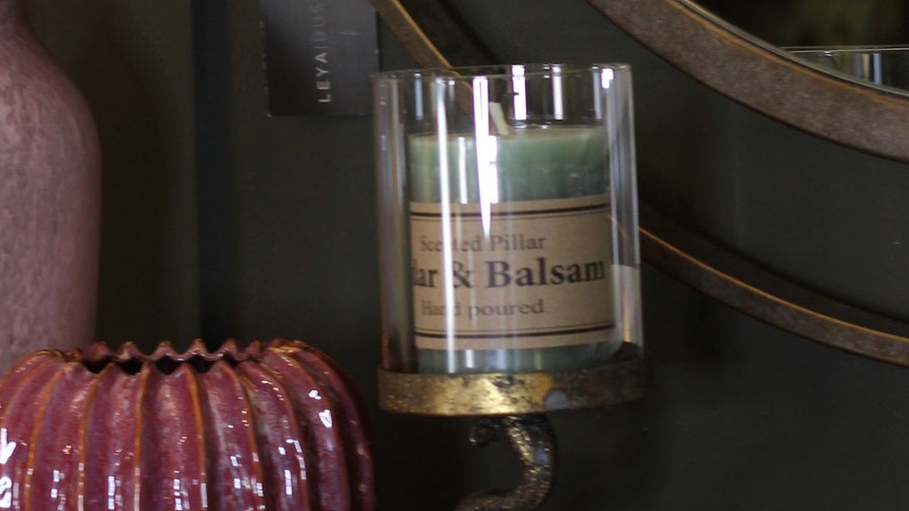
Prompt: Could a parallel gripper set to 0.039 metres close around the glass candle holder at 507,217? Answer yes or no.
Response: No.

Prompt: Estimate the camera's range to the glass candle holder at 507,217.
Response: I'd estimate 137.4 centimetres.

